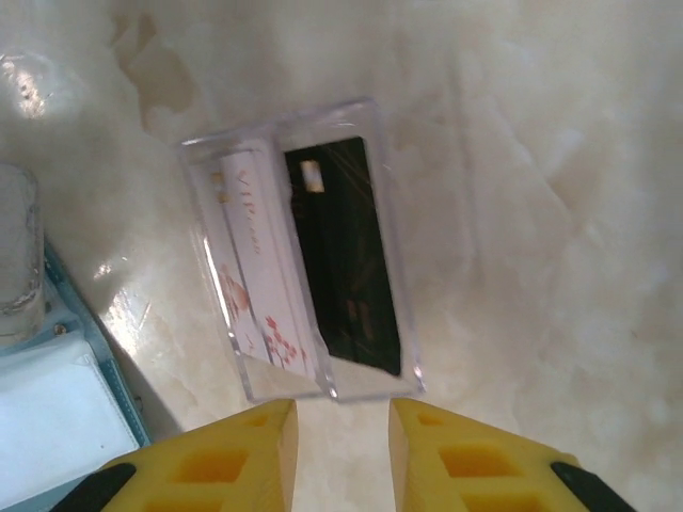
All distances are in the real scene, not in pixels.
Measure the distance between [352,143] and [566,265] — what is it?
0.138 m

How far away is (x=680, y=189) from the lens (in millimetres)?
203

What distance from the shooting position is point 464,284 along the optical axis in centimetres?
20.8

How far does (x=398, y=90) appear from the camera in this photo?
0.184 meters

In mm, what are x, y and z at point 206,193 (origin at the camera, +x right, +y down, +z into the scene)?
(-58, -29, 180)

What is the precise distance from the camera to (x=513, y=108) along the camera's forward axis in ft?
0.619

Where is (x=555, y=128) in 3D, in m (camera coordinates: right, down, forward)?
(0.099, -0.061, 0.192)

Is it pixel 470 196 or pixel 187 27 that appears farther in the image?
pixel 470 196

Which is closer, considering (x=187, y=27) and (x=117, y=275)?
(x=187, y=27)

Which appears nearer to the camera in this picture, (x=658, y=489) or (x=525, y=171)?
(x=525, y=171)

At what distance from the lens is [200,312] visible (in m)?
0.202

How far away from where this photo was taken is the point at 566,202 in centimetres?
20.1

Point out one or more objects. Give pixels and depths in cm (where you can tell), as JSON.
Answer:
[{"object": "card holder", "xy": [53, 427], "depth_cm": 19.4}, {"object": "clear plastic box", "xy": [393, 246]}]

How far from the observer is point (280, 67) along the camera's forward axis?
0.178 meters

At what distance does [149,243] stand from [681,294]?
0.880 feet

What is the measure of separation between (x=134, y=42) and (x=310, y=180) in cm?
9.9

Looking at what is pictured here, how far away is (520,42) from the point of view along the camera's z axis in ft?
0.597

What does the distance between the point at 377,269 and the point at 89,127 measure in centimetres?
14.0
